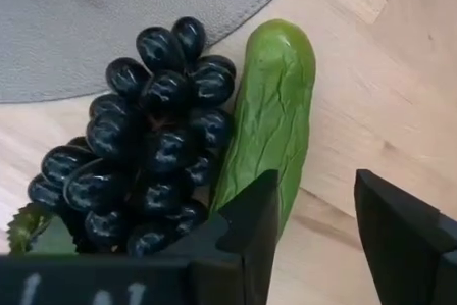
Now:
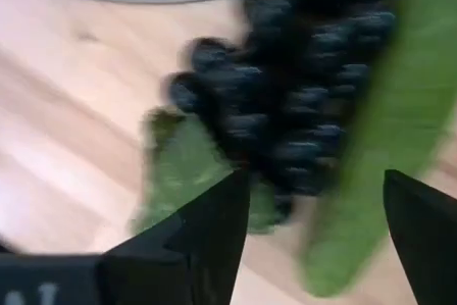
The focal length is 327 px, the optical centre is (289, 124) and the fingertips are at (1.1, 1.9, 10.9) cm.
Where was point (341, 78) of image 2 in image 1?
[195, 169]
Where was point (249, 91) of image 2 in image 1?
[102, 195]
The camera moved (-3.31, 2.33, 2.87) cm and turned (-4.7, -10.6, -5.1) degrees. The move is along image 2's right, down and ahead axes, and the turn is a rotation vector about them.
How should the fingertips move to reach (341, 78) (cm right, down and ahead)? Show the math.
In image 1: (195, 169)
Lens distortion: small
With the camera's turn undone = (195, 169) rotated by (4.7, 10.6, 5.1) degrees = (256, 135)
Disparity in x = 256 - 341 = -85 px
Pixels from centre = 256 - 289 = -33 px
Depth = (focal length * move right - pixels from centre * move ahead) / disparity = (327 * (-3.31) - (-33) * 2.87) / (-85) = (-1082.37 - (-94.71)) / (-85) = -987.66 / (-85) = 11.6 cm
Right of the camera = (x - centre x) * depth / focal length = (341 - 289) * 11.6 / 327 = 1.8 cm
Down from the camera = (y - centre y) * depth / focal length = (78 - 124) * 11.6 / 327 = -1.6 cm
From the fingertips = (right, down, depth) - fingertips = (1.8, -1.6, 11.6) - (1.1, 1.9, 10.9) = (0.7, -3.5, 0.7) cm
Between the fingers? no
